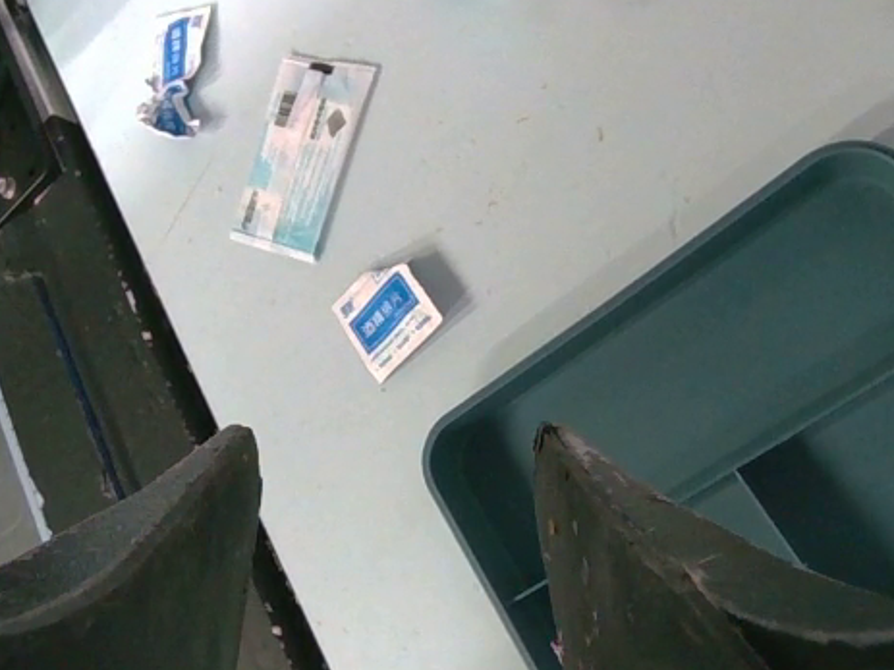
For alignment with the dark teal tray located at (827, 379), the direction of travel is right.
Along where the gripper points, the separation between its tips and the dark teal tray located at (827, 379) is 10.4 cm.
